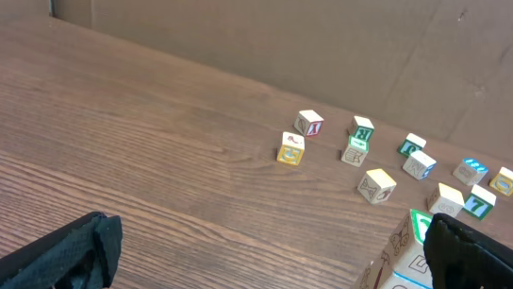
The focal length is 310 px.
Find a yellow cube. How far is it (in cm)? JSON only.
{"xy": [504, 183], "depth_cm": 48.4}
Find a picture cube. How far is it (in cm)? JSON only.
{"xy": [292, 141], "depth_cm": 40.7}
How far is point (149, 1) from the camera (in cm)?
61.7
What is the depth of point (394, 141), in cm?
55.9
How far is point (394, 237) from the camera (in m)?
0.21
